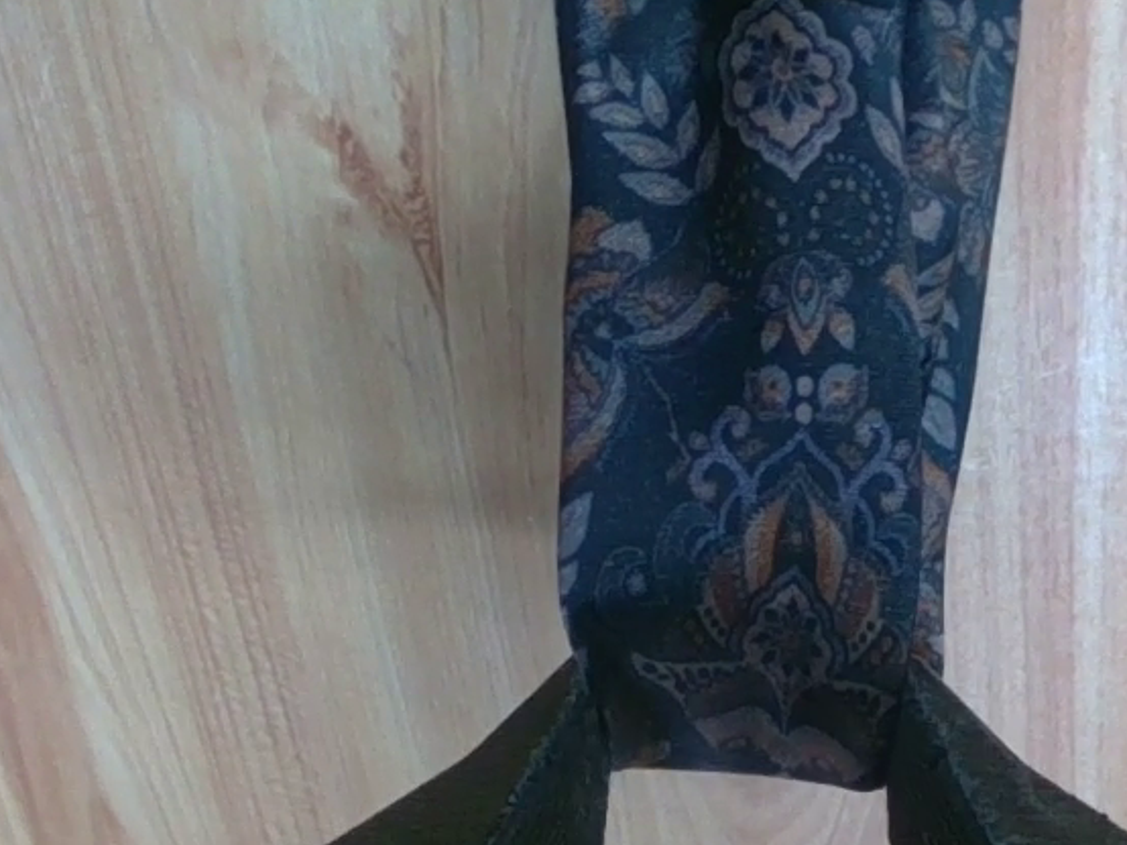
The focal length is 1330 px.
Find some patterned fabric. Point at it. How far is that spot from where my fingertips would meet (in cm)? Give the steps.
Where the fingertips would meet: at (748, 697), depth ≈ 14.9 cm
Patterned fabric: at (786, 110), depth ≈ 13.1 cm
Ahead = object depth - fingertip depth = 13.1 - 14.9 = -1.8 cm
Right of the fingertips ≈ 0.4 cm
Down from the fingertips ≈ -6.0 cm
Distance = sqrt(ahead^2 + right^2 + down^2) = sqrt((-1.8)^2 + 0.4^2 + (-6.0)^2) = 6.3 cm
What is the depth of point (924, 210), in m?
0.140
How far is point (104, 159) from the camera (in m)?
0.152
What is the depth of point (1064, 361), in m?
0.161
